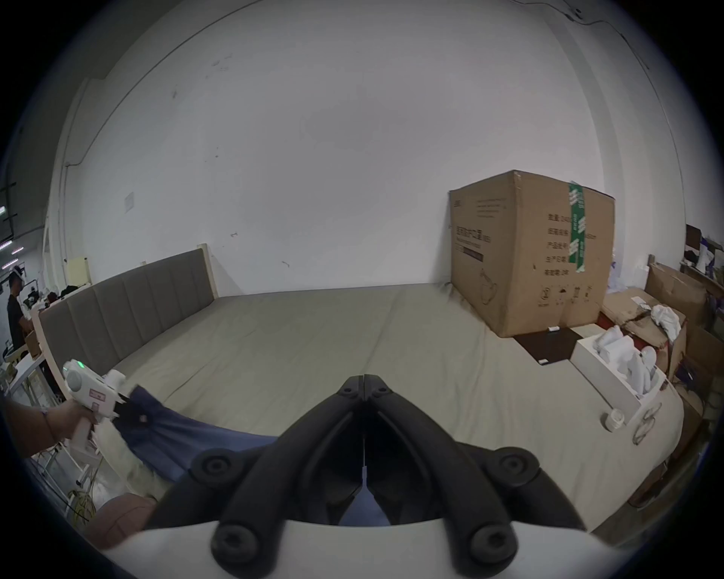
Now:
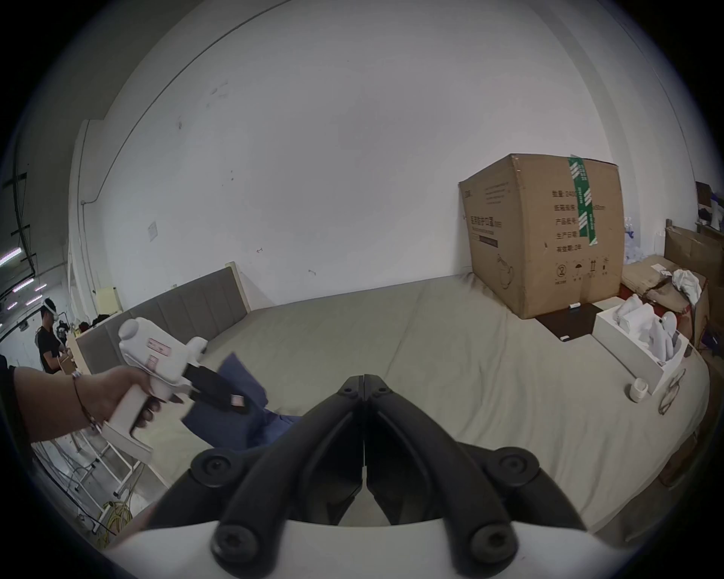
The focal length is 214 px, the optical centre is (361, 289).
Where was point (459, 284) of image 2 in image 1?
[437, 293]
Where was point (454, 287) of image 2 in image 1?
[432, 296]
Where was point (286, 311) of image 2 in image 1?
[254, 301]
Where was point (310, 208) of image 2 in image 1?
[293, 197]
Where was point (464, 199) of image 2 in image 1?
[452, 208]
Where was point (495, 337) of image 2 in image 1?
[472, 353]
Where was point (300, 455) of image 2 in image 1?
on the gripper
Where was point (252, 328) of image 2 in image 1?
[217, 316]
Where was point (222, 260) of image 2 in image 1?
[194, 242]
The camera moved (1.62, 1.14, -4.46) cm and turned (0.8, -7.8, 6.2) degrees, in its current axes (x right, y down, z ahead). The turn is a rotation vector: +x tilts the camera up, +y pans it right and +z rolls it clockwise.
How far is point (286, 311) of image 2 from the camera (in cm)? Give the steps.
Match in image 1: (254, 301)
Lens distortion: too large to triangulate
Depth ≈ 120.9 cm
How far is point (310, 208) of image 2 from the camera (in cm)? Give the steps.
Match in image 1: (293, 197)
Lens distortion: too large to triangulate
Depth ≈ 116.3 cm
